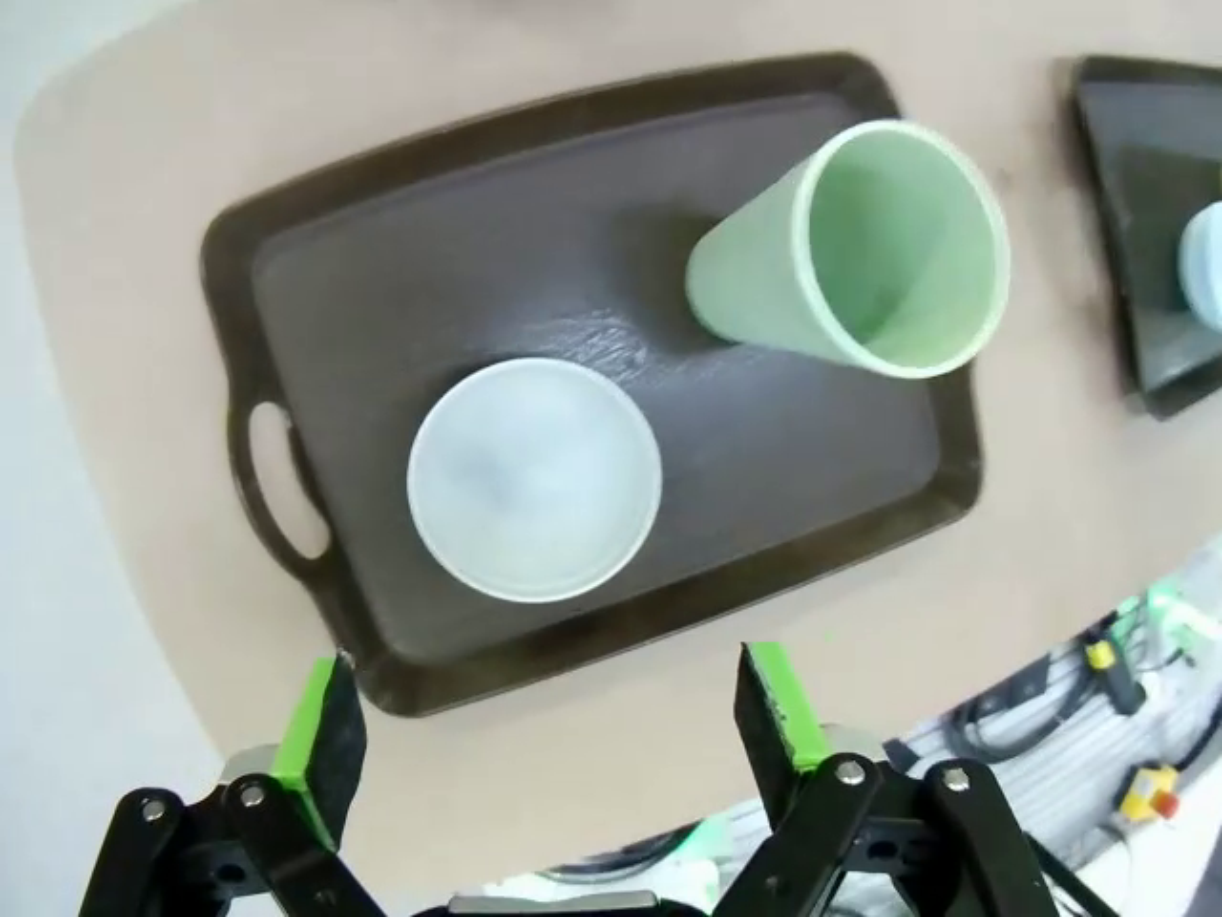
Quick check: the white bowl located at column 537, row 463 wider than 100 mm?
Yes
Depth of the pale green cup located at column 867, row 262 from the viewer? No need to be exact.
291 mm
